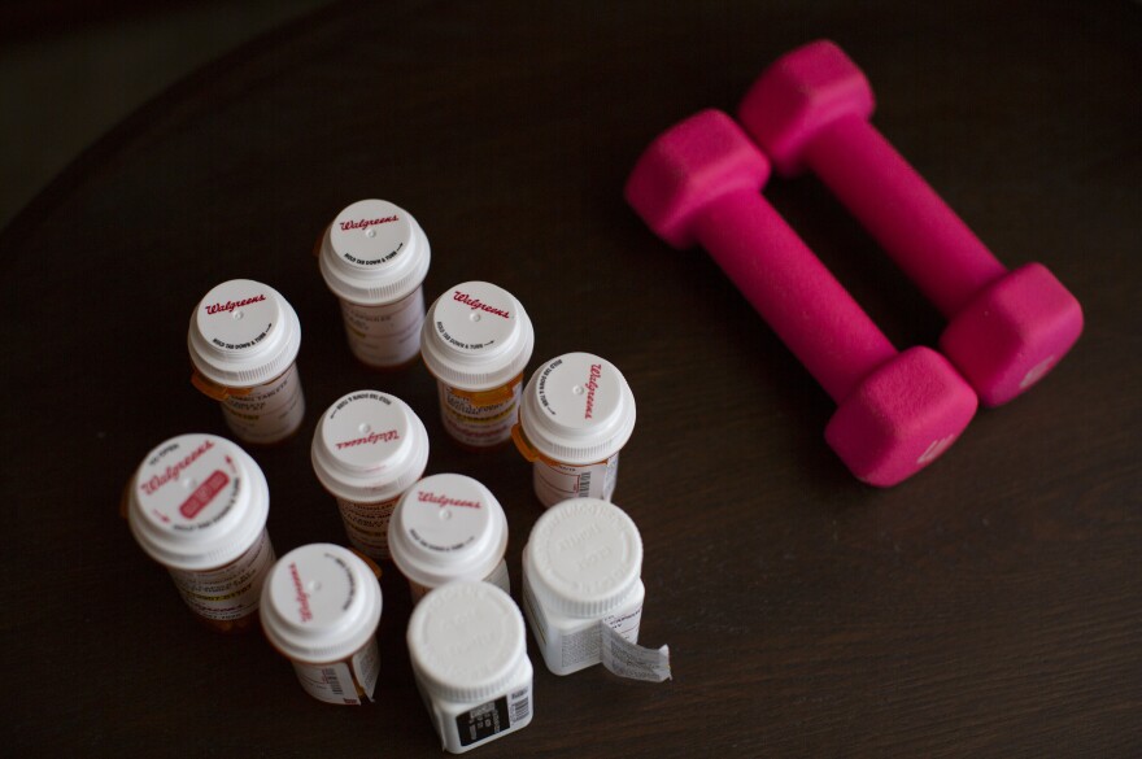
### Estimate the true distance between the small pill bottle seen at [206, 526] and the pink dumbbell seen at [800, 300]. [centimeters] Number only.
23.8

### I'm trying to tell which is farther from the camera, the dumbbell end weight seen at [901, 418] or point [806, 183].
point [806, 183]

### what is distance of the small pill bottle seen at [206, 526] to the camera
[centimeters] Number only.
57.9

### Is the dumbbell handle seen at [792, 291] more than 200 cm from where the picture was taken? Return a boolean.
False

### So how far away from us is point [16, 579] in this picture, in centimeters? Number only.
63.1

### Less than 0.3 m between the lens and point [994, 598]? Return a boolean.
False

